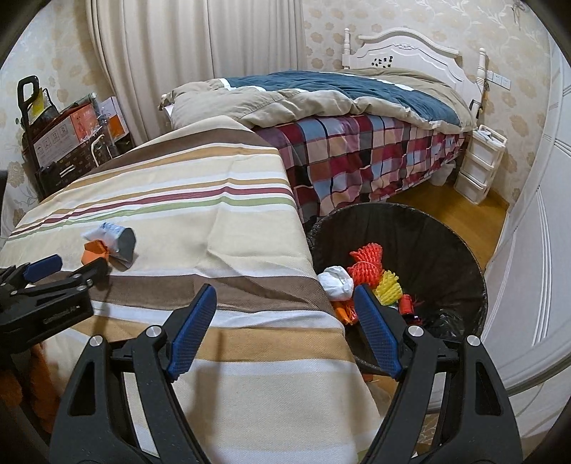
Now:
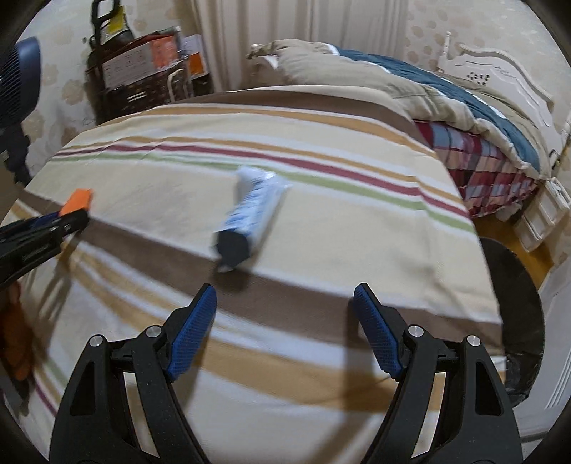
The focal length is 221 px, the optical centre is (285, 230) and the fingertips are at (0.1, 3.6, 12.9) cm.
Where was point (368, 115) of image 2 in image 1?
[209, 141]
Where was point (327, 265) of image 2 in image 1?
[143, 261]
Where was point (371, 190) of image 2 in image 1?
[185, 203]
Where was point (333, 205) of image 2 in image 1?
[155, 222]
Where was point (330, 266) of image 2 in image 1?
[144, 261]
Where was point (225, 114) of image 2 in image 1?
[113, 177]
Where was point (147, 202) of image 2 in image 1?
[65, 252]
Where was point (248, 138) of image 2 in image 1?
[123, 192]
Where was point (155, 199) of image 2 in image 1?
[69, 249]
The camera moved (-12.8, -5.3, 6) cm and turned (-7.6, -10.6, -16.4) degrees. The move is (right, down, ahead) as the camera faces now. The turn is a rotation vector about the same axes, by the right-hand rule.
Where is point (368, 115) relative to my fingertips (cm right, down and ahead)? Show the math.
In image 1: (209, 141)
Lens distortion: too large to triangulate
Depth: about 26.0 cm
Right of the camera: about 11.5 cm
Down from the camera: about -16.0 cm
Offset = (right, down, depth) - fingertips = (11.5, -16.0, 26.0) - (0.1, 3.6, 12.9) = (11.4, -19.6, 13.1) cm
Would the fingertips close on that exact spot? no
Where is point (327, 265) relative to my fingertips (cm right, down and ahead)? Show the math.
In image 1: (143, 261)
Lens distortion: too large to triangulate
Depth: about 13.6 cm
Right of the camera = (x - centre x) * depth / focal length = (327 - 285) * 13.6 / 221 = 2.6 cm
Down from the camera = (y - centre y) * depth / focal length = (265 - 230) * 13.6 / 221 = 2.2 cm
Offset = (right, down, depth) - fingertips = (2.6, 2.2, 13.6) - (0.1, 3.6, 12.9) = (2.5, -1.4, 0.7) cm
Would the fingertips close on that exact spot? maybe
